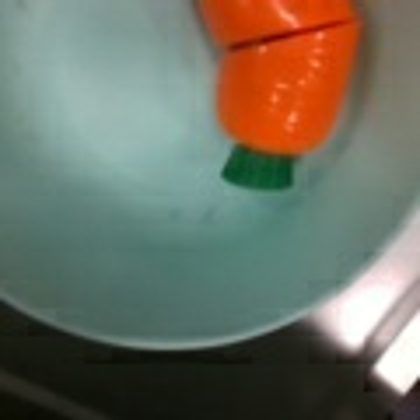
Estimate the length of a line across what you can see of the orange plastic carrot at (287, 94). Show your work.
True size ~ 3.3 cm
Endpoints: (218, 94), (344, 94)
Apparent size = 344 - 218 = 126 px
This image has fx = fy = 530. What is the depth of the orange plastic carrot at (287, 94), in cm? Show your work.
Distance from the camera = focal length * true size / apparent size = 530 * 3.3 / 126 = 13.9 cm
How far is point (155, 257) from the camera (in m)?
0.163
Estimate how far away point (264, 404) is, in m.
0.197
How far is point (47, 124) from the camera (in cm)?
16.0
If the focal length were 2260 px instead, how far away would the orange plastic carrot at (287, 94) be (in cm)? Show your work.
Distance from the camera = focal length * true size / apparent size = 2260 * 3.3 / 126 = 59.2 cm
